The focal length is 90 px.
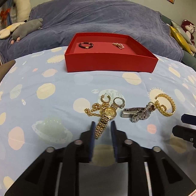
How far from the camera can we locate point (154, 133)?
0.128 metres

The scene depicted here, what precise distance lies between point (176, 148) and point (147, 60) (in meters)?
0.213

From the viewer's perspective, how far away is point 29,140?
0.355 feet

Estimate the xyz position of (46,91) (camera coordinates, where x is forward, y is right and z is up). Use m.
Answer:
(0.173, -0.106, 0.015)

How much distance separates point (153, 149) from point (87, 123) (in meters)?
0.099

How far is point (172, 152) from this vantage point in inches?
4.00

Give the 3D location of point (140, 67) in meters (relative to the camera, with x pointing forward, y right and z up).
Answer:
(0.219, 0.110, 0.083)

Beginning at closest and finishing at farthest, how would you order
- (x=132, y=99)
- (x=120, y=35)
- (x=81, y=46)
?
(x=132, y=99)
(x=81, y=46)
(x=120, y=35)

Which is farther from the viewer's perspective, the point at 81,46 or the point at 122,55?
the point at 81,46

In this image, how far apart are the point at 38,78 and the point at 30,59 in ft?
0.533

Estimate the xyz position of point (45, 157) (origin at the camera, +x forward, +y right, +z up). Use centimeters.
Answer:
(5.4, -4.3, -4.6)

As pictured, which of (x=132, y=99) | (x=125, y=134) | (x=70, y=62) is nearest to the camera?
(x=125, y=134)

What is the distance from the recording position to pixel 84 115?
145 millimetres

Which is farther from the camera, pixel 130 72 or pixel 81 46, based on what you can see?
pixel 81 46

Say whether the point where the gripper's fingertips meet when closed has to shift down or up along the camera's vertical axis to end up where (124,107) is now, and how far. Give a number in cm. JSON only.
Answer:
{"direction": "up", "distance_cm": 2.3}

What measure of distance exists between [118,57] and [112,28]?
690 millimetres

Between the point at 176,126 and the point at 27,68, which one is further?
the point at 27,68

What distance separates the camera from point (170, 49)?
0.701 meters

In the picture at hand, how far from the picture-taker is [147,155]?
0.061 meters

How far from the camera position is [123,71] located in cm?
22.8

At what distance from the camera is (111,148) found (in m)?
0.114

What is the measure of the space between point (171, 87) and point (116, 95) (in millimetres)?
183

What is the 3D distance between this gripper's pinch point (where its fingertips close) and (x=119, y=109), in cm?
4.4

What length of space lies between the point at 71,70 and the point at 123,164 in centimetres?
21.4

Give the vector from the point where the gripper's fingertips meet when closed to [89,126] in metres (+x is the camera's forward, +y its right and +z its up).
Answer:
(0.006, -0.021, -0.003)

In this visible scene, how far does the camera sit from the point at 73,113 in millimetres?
146

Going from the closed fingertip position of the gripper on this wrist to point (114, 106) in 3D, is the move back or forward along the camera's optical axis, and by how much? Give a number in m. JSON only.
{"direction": "forward", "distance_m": 0.031}
